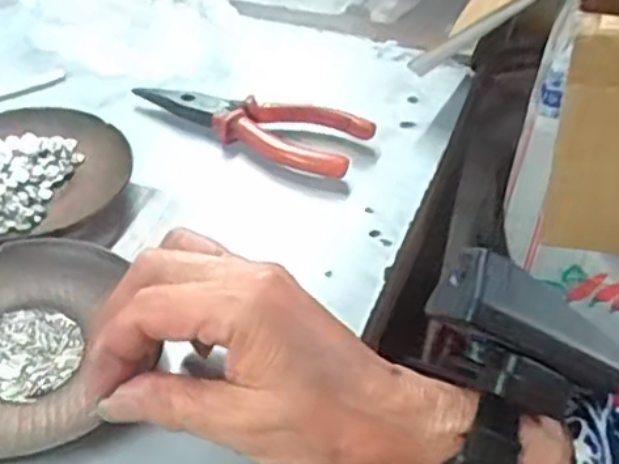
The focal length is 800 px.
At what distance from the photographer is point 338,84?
0.578 m

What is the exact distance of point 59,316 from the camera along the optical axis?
1.119ft

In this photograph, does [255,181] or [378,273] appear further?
[255,181]

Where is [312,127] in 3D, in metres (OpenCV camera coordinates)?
(0.001, -0.062, 0.471)

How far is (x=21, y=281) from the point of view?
0.352m

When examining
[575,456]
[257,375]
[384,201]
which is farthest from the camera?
[384,201]

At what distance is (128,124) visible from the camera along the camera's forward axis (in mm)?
498

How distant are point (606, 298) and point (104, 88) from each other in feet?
1.106

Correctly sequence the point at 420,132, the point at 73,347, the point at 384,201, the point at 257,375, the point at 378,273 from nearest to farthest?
1. the point at 257,375
2. the point at 73,347
3. the point at 378,273
4. the point at 384,201
5. the point at 420,132

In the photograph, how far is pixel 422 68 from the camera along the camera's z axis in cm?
48.5

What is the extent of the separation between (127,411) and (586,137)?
0.854 ft

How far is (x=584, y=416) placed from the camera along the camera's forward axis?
31.0cm

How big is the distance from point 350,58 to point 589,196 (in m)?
0.216

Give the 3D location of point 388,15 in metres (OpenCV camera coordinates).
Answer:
(0.059, -0.167, 0.620)

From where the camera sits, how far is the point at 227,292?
0.264 metres

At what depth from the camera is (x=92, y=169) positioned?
422mm

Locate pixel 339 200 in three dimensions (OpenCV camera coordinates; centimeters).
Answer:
(1.6, -1.7, 43.5)

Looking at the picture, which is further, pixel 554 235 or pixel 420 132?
pixel 420 132

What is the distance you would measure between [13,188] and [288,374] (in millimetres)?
213

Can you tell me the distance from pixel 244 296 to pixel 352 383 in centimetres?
4.8

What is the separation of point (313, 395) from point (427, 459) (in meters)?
0.047

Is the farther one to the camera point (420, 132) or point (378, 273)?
point (420, 132)

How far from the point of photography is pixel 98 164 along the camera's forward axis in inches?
16.69
